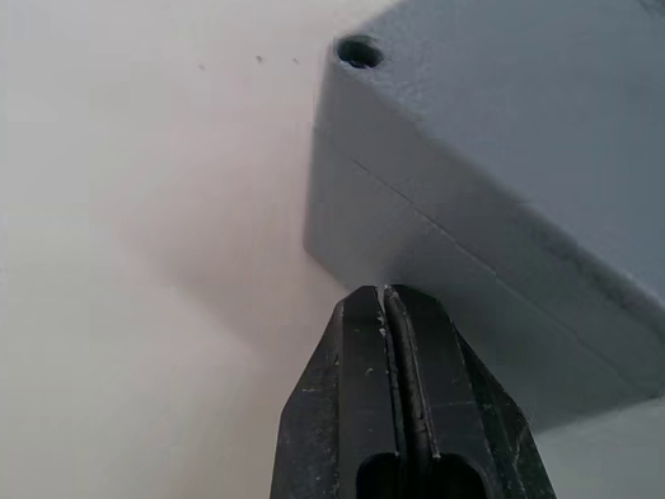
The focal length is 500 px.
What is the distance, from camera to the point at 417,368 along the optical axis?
67 millimetres

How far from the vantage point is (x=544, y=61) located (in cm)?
8.1

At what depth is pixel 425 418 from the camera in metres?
0.060

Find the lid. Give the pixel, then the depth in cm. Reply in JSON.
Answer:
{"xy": [535, 126], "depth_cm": 7.3}

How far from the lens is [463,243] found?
0.249ft

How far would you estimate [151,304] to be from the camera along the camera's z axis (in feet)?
0.352

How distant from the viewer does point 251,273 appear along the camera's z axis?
11.5 cm

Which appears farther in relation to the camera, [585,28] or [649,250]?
[585,28]

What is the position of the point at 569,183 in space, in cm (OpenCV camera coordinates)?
(3.2, -0.9, 6.8)

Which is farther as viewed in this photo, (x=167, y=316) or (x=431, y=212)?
(x=167, y=316)

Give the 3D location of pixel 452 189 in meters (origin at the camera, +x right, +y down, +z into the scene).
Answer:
(0.017, -0.009, 0.072)

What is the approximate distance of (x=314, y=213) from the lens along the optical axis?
0.103m

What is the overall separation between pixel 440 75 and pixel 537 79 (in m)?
0.017

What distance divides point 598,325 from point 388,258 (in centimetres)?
3.6

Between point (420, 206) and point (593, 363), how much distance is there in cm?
3.5

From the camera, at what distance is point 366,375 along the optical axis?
6.5cm

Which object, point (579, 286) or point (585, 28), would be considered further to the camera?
point (585, 28)

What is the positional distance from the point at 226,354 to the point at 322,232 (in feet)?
0.106
